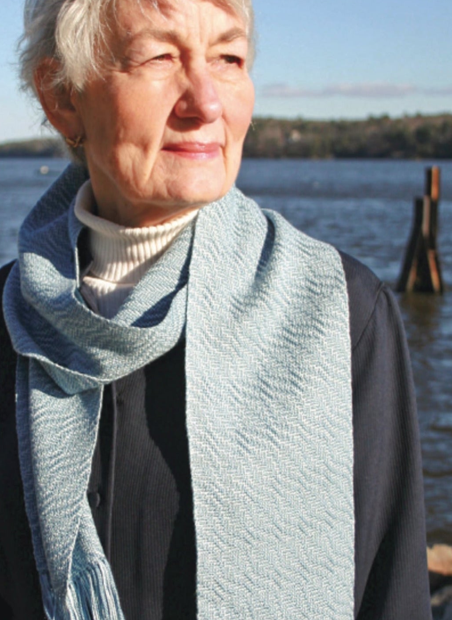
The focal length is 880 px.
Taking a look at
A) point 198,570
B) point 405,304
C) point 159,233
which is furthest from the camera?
point 405,304

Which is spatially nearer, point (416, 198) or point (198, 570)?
point (198, 570)

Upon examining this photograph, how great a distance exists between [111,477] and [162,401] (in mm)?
190

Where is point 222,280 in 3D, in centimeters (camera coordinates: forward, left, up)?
(189, 1, 6)

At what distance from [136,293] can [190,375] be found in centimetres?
25

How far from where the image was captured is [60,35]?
188 cm

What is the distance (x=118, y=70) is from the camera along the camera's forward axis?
6.09 ft

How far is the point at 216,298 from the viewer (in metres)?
1.87

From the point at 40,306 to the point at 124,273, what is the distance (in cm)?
21

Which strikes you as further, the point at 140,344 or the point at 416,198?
the point at 416,198

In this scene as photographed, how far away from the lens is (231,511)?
172cm

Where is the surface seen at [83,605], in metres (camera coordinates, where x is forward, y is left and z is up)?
(1.77, 0.29, -0.60)

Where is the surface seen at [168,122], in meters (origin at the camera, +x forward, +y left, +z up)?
(1.85, 0.12, 0.40)

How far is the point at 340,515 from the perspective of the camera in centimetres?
175

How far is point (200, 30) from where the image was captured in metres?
1.84

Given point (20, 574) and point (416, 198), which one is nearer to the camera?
point (20, 574)

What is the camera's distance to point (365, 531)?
1789mm

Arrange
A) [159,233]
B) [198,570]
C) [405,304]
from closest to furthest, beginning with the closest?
[198,570]
[159,233]
[405,304]

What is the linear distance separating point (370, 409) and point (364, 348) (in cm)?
13

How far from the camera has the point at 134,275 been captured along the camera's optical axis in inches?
80.9

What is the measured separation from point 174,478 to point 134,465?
0.09 meters

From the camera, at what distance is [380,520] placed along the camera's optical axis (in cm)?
180

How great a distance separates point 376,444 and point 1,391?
869mm
